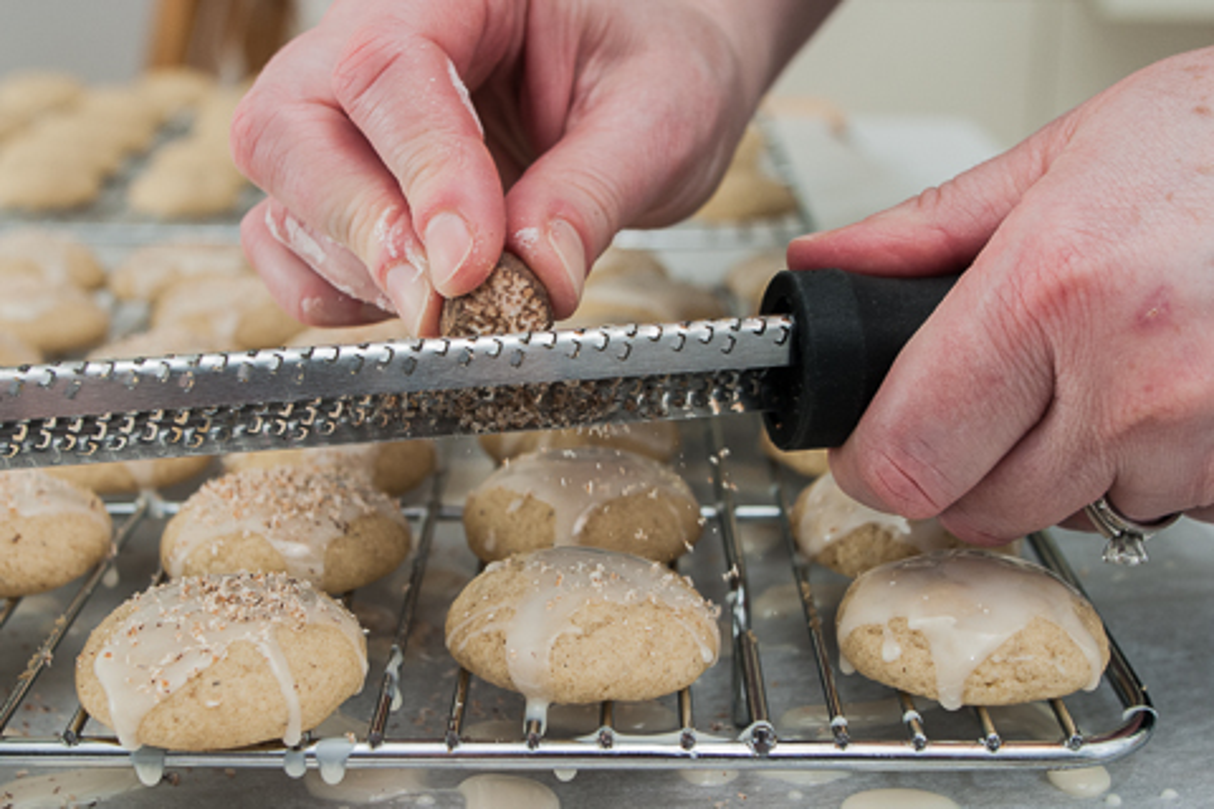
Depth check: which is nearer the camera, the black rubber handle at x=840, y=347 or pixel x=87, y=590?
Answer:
the black rubber handle at x=840, y=347
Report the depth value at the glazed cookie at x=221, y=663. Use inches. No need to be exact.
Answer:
12 inches
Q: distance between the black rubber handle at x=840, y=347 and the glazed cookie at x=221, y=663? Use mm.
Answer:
125 millimeters
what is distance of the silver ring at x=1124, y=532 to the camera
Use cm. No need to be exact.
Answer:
32 centimeters
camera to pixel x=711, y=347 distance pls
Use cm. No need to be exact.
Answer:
30 centimeters
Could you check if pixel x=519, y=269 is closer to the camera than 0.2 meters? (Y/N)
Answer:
N
